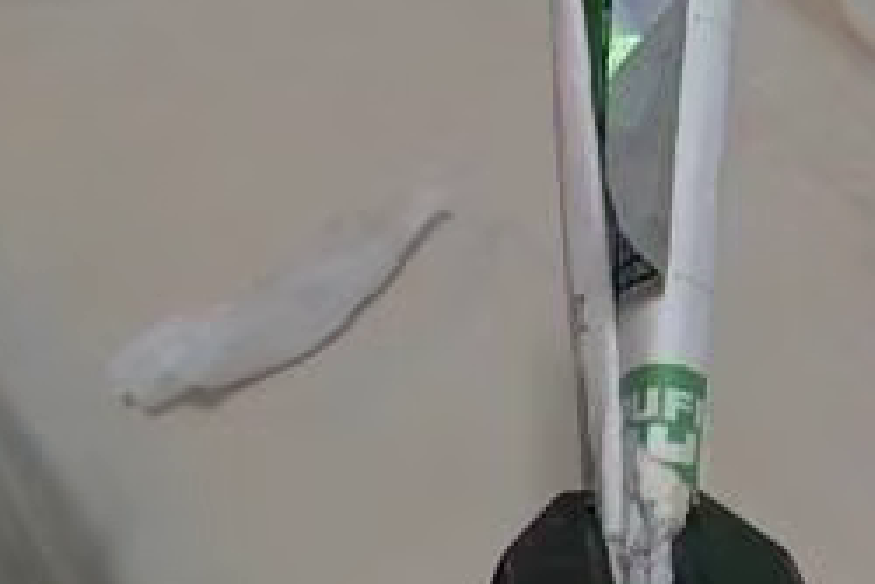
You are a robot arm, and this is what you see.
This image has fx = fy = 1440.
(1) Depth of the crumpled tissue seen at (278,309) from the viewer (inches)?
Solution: 18.9
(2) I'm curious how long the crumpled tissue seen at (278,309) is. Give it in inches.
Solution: 4.2
